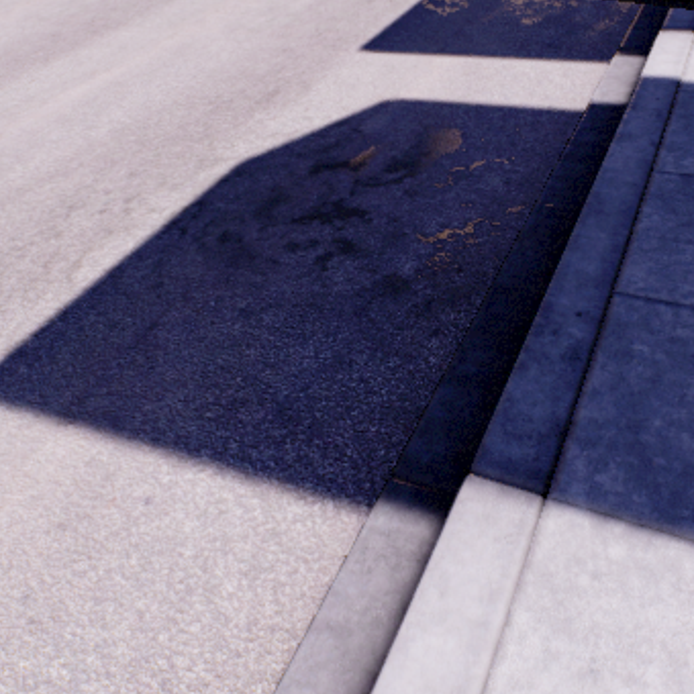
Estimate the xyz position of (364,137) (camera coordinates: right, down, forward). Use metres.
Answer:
(0.16, -1.82, 5.52)

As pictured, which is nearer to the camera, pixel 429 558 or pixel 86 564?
pixel 429 558

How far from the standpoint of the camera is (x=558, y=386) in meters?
2.89

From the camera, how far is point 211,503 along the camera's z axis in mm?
3277

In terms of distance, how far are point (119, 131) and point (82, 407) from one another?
11.7 ft

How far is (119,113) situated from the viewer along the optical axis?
22.3 feet

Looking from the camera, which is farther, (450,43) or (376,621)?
(450,43)

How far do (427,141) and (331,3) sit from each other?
4.37m

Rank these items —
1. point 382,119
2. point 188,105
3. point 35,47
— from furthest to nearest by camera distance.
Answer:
1. point 35,47
2. point 188,105
3. point 382,119

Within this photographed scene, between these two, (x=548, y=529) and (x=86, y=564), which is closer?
(x=548, y=529)

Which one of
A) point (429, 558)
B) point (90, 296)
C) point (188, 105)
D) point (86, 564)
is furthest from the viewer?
point (188, 105)

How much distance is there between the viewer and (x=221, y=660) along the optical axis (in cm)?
277

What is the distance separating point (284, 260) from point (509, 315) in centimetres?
165

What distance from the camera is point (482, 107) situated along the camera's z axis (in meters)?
5.53

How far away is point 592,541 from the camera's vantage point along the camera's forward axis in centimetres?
241

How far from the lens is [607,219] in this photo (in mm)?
3625

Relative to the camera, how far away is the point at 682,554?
229 centimetres

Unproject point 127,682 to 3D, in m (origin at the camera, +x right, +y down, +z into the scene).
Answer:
(-0.77, 1.21, 2.81)

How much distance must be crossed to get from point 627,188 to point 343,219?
199cm

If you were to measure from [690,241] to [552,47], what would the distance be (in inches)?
149

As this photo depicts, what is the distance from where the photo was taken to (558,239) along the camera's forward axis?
3926 millimetres

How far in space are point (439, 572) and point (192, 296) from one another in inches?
102

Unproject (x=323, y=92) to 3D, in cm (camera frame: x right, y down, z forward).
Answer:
(-22, -254, 634)
